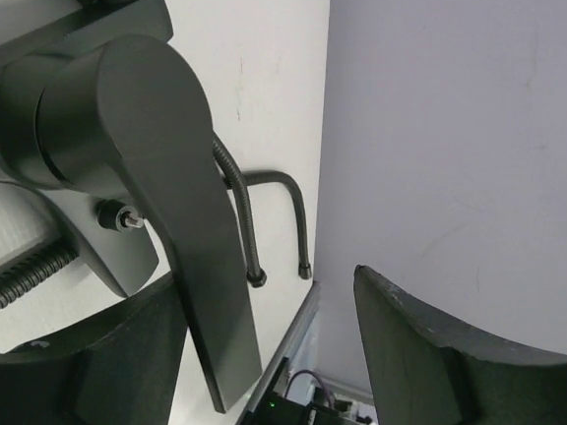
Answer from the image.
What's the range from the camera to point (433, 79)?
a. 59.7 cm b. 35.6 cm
a. 59.7 cm
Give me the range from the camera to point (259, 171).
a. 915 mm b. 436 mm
b. 436 mm
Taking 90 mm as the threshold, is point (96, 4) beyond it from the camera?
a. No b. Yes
b. Yes
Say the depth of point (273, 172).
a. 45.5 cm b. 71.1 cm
a. 45.5 cm
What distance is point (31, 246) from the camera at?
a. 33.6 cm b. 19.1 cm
b. 19.1 cm
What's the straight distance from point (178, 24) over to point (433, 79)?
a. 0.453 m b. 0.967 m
a. 0.453 m
